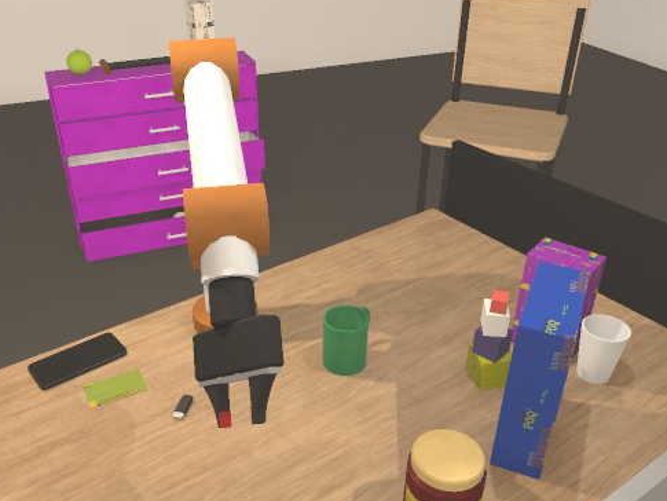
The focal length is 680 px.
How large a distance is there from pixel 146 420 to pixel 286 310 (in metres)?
0.328

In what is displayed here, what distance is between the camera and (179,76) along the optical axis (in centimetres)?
91.5

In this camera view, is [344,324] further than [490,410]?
Yes

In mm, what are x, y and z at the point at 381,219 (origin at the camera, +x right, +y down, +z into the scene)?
(194, -125, 2792)

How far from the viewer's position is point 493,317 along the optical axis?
95.6 centimetres

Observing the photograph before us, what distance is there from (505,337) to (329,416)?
27.3 cm

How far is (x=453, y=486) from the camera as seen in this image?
0.685 meters

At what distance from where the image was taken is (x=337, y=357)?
1.015 m

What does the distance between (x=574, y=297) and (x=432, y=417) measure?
0.876 feet

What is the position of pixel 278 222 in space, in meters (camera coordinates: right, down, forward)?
(-0.224, -0.114, 2.760)

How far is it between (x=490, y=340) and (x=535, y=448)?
17.5 cm

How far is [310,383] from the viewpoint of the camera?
101.5cm

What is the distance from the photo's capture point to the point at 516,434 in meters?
0.848

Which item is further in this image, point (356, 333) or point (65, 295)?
point (65, 295)

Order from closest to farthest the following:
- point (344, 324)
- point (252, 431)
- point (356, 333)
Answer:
point (252, 431) < point (356, 333) < point (344, 324)

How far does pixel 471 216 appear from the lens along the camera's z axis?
1505 mm

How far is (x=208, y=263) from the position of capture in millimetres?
736
